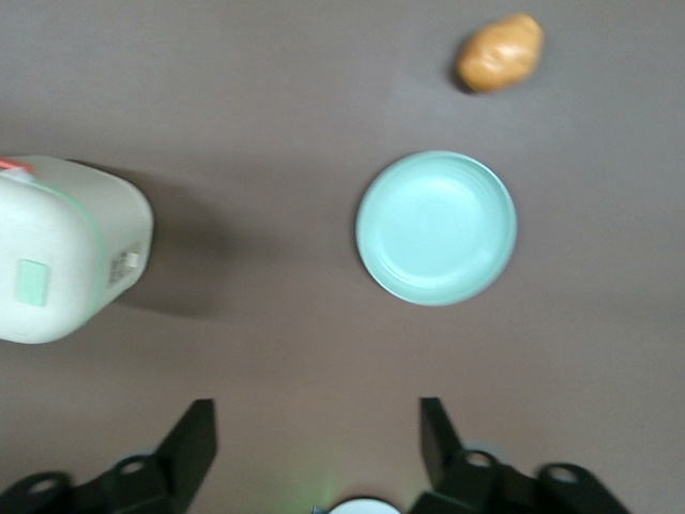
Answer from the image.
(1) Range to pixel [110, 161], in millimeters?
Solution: 525 mm
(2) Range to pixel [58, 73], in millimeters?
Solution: 495 mm
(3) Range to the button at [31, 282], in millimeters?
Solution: 382 mm
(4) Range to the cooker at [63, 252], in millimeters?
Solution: 380 mm
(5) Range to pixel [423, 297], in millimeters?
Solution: 559 mm
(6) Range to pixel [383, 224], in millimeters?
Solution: 534 mm
